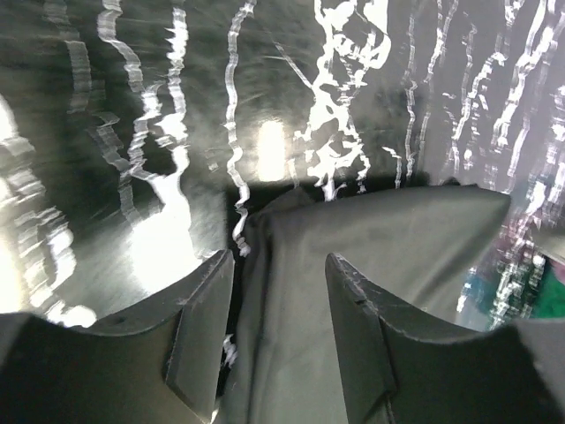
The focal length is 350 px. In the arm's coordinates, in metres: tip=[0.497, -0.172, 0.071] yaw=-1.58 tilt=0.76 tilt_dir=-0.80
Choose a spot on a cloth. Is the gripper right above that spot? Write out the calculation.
Cloth: pixel (415, 240)
Going straight down, the gripper lands at: (228, 222)
Gap right in the image ≈ 0.158 m
Gap up in the image ≈ -0.045 m
Image right, in the arm's axes = (cos(yaw), sin(yaw)) = (cos(-1.58), sin(-1.58)) = (-0.009, -1.000)
Image up, in the arm's axes = (-sin(yaw), cos(yaw)) = (1.000, -0.009)
Move = gap right × image right + gap up × image up = 0.158 × (-0.009, -1.000) + (-0.045) × (1.000, -0.009) = (-0.046, -0.158) m
New position = tip + move = (0.497, -0.172) + (-0.046, -0.158) = (0.451, -0.330) m
Length of the move = √((-0.046)² + (-0.158)²) = 0.165 m
Lined up (within 0.02 m)? 0.165 ≥ 0.02, so no
